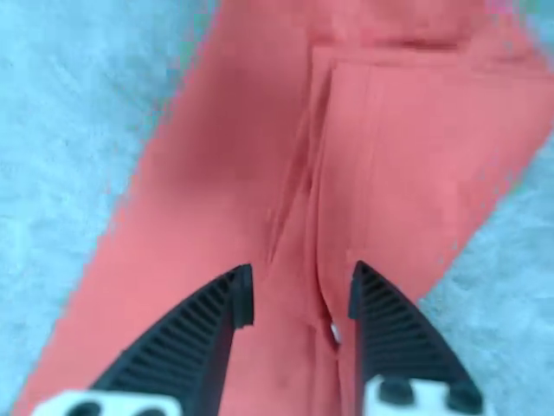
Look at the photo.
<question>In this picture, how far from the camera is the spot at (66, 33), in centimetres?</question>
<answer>18.5cm</answer>
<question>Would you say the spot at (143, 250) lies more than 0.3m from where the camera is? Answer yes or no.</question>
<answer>no</answer>
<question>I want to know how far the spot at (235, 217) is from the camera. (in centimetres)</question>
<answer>18.1cm</answer>
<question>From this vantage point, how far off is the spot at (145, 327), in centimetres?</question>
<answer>19.5cm</answer>
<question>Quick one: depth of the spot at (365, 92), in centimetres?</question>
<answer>16.5cm</answer>
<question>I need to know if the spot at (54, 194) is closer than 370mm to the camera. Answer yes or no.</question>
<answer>yes</answer>
